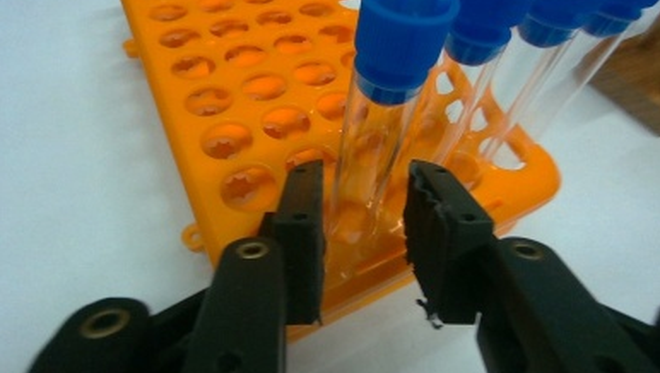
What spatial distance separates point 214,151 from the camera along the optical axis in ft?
0.433

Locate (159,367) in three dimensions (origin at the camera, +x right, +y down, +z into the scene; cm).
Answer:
(-2.8, 3.0, 6.2)

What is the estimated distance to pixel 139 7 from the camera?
0.582ft

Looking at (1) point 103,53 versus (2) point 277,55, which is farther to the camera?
(1) point 103,53

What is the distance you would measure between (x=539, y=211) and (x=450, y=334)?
8.1 centimetres

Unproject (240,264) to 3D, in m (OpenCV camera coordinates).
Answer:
(-0.016, 0.014, 0.067)

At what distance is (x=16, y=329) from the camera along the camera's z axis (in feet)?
0.450

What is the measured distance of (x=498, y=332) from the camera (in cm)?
6.8

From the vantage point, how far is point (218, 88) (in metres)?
0.149

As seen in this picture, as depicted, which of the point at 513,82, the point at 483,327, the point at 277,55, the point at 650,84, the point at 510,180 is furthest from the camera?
the point at 650,84

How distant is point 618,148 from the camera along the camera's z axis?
21.0 cm

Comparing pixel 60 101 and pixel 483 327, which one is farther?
pixel 60 101

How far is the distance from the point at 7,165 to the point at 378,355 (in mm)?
193

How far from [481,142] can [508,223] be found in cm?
3.3

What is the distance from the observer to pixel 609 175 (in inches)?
7.77

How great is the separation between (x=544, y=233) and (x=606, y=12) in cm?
11.2

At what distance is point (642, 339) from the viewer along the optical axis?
0.199ft

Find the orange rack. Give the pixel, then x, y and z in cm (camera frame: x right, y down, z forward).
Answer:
(252, 86), at (-3.2, -4.1, 15.3)
